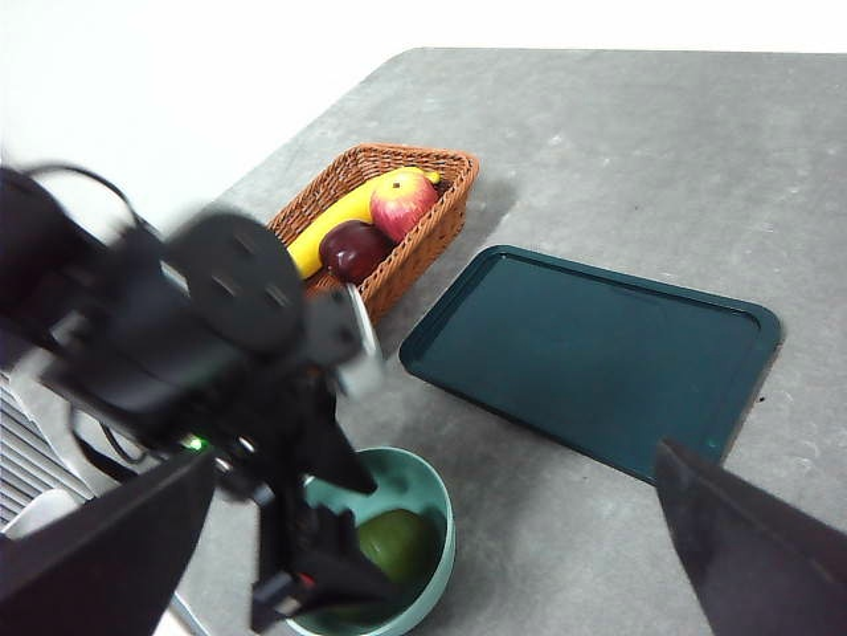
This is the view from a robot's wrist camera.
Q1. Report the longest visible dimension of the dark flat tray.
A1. ~27.1 centimeters.

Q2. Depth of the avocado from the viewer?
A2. ~36.3 centimeters.

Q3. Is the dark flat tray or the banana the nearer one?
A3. The dark flat tray.

